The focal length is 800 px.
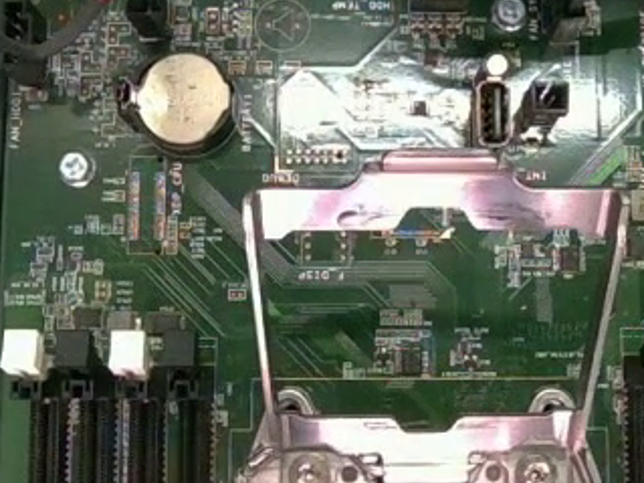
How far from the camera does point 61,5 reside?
0.186 m

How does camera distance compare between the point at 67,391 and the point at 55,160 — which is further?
the point at 55,160

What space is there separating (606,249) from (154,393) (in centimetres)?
10.0

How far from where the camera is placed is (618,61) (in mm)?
177

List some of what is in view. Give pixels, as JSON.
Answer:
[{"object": "cpu cover", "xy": [433, 201]}]

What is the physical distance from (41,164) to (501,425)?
114 mm

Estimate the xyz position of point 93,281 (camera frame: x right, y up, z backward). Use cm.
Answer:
(-4.9, -0.9, -17.6)

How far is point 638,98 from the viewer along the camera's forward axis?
175mm

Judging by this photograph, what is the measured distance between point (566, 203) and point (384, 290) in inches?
1.71

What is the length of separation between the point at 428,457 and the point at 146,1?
110 mm

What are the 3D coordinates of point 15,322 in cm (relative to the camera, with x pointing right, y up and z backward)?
(-6.5, -1.7, -17.5)

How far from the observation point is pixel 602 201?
0.169 metres

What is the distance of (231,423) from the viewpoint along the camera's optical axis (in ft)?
0.553

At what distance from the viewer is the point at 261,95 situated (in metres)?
0.180

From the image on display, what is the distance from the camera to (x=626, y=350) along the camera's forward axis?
16.6 cm

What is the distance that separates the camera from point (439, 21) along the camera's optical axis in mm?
181
